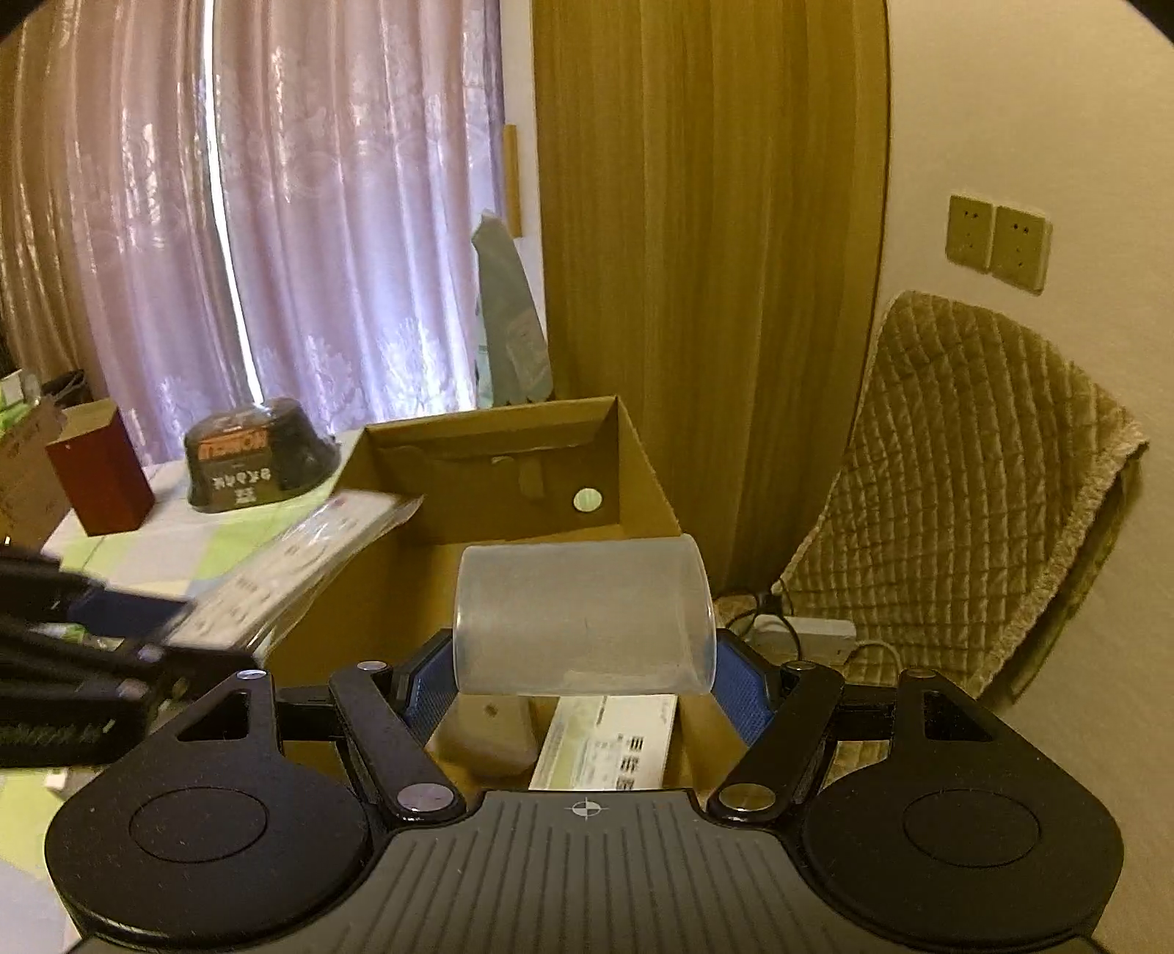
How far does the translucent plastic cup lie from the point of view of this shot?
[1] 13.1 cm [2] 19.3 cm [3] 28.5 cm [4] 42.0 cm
1
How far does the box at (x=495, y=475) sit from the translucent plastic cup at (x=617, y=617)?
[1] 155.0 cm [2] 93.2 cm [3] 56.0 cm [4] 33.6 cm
4
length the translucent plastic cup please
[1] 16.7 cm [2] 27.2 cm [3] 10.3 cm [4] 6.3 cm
4
